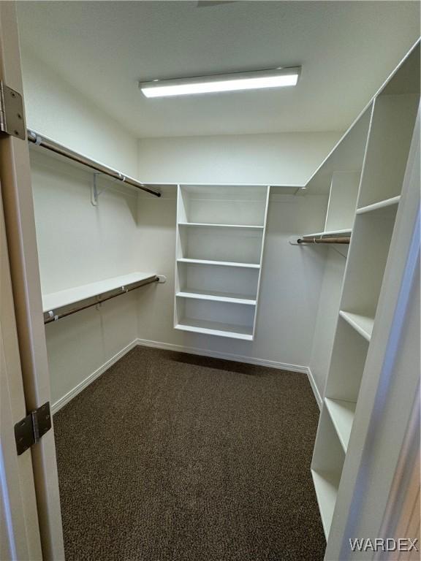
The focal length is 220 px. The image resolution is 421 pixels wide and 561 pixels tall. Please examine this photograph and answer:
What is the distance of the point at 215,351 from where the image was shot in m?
2.86

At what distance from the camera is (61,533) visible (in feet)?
2.23

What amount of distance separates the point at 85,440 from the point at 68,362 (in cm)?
68

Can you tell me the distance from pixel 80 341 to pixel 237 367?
1772 millimetres

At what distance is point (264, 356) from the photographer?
2.72 meters

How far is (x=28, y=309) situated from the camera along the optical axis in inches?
20.1

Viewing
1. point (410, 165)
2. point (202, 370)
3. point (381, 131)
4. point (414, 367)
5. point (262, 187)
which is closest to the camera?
point (414, 367)

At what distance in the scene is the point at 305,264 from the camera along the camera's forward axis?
2441 mm

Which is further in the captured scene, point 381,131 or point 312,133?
point 312,133

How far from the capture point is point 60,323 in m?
1.86

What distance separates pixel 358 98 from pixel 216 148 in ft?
4.28

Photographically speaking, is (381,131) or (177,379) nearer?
(381,131)

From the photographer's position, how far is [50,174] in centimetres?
163

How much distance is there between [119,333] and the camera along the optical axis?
268 cm

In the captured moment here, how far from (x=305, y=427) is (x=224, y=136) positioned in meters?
2.96

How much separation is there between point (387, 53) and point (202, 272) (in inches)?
86.8

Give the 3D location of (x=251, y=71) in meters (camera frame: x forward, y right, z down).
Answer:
(1.42, 0.27, -1.38)

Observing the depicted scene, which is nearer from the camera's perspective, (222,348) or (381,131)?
(381,131)

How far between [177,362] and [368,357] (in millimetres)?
2326

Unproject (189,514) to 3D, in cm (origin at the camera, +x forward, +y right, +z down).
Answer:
(121, -12, 132)

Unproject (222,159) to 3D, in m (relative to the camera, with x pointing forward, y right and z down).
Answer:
(2.40, 0.13, -1.35)

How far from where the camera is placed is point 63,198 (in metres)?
1.76

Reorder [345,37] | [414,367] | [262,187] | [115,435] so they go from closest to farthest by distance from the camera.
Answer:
[414,367], [345,37], [115,435], [262,187]
